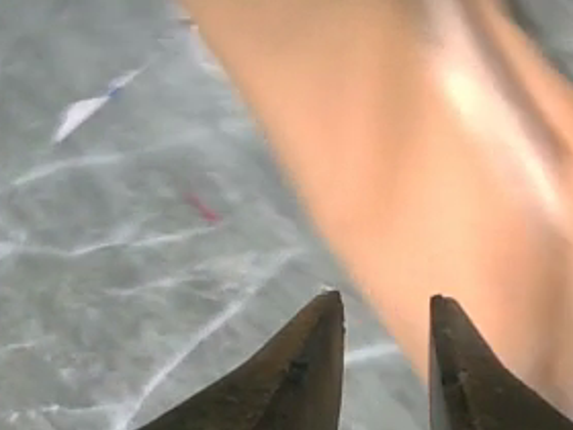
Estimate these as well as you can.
the spot at (101,150) range from camera = 273mm
d(the spot at (277,64), the spot at (436,224)) = 65mm
range to the spot at (459,218) = 224mm
distance from the spot at (459,218) to the spot at (406,238) = 17mm
the spot at (406,238) vs the spot at (115,236) closest = the spot at (406,238)
d(the spot at (115,236), the spot at (101,150)) = 29mm
the spot at (277,64) depth value = 234mm
the spot at (271,224) observed depth = 260mm
